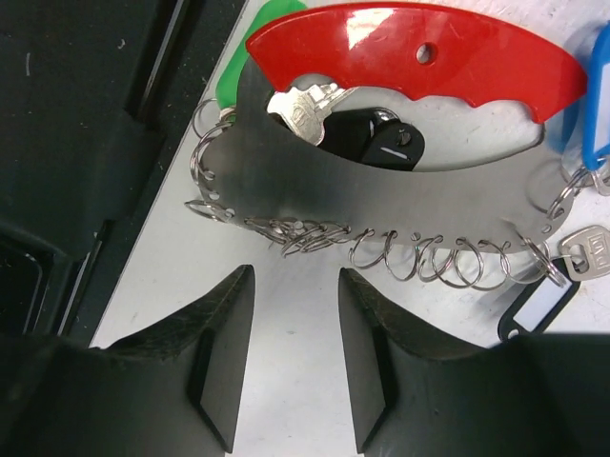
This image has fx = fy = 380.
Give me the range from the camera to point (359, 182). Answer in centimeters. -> 14.8cm.
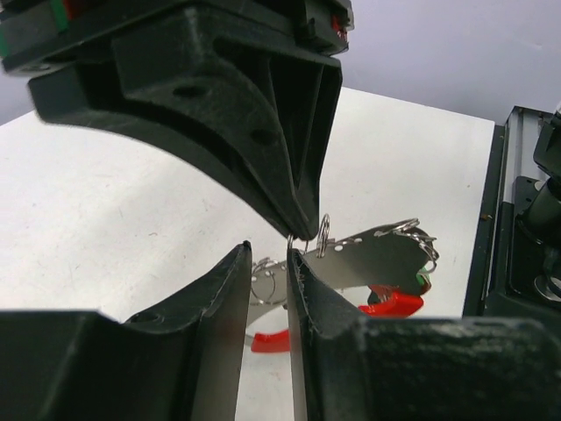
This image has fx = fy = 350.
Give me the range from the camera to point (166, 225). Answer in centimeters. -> 39.5cm.
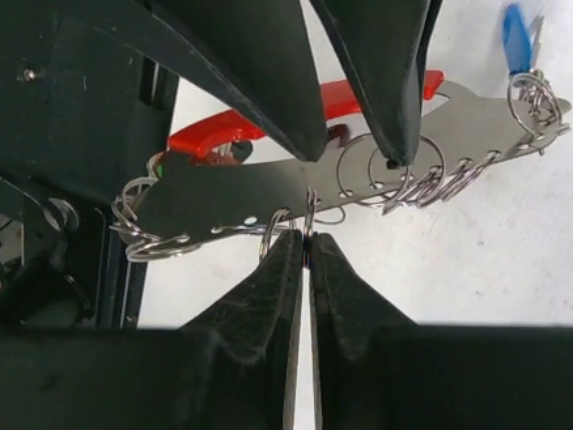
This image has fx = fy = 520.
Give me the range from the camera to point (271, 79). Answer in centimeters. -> 11.1cm.
